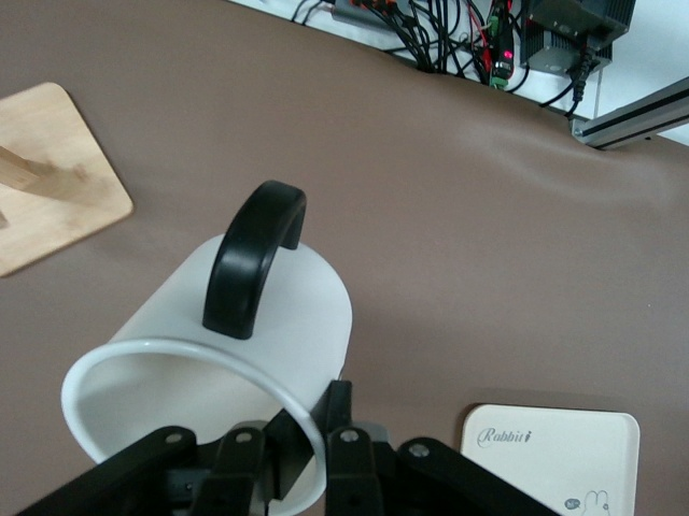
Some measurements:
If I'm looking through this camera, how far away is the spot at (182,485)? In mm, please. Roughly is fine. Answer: 101 millimeters
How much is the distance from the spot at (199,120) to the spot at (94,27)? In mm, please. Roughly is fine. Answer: 150 millimeters
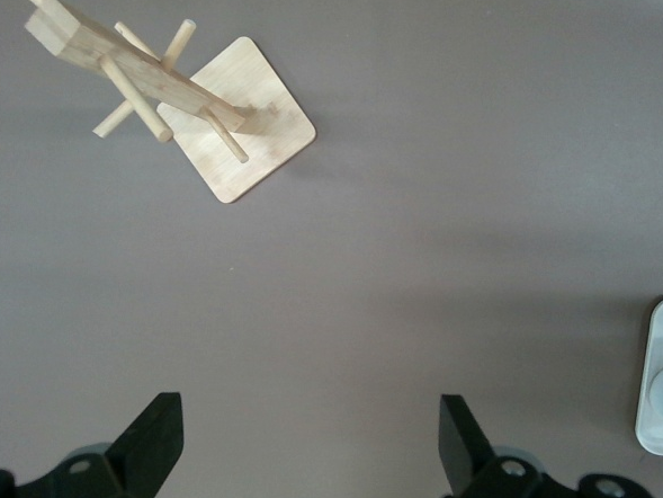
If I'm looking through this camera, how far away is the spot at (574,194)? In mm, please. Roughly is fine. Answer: 555 millimeters
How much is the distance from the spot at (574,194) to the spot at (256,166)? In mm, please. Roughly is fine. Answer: 417 millimeters
